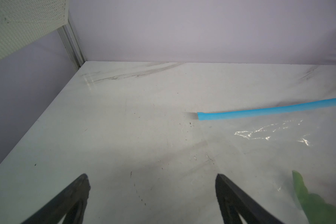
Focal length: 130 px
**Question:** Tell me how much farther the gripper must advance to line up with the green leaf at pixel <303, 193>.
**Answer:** about 2.9 centimeters

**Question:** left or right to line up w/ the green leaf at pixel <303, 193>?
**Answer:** right

